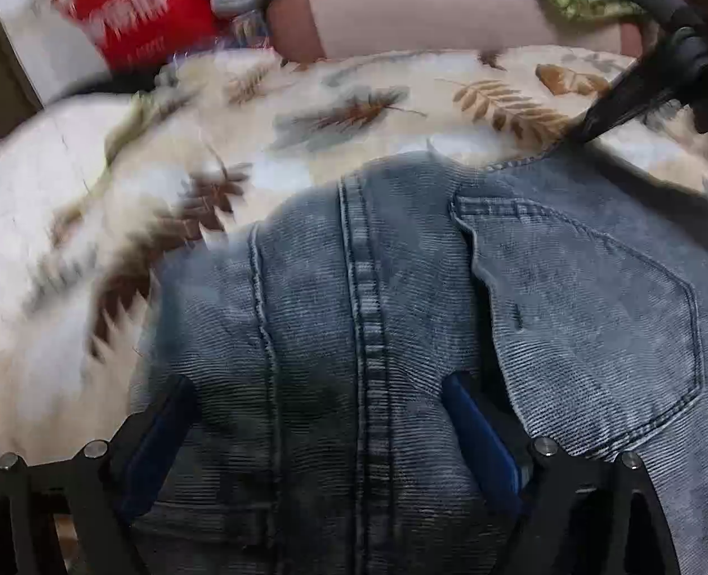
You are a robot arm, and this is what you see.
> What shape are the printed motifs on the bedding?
They are shaped like leaves.
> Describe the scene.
A gripper with dark jaws is at a piece of blue-grey denim clothing with visible seams and a pocket. The denim lies on cream bedding printed with brown and grey leaves. Behind it are a pinkish cushion-like object and a red package, and another dark gripper-like tool reaches in from the upper right.
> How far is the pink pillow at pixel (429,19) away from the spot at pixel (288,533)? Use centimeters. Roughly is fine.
65
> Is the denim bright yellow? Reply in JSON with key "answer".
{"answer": "no"}
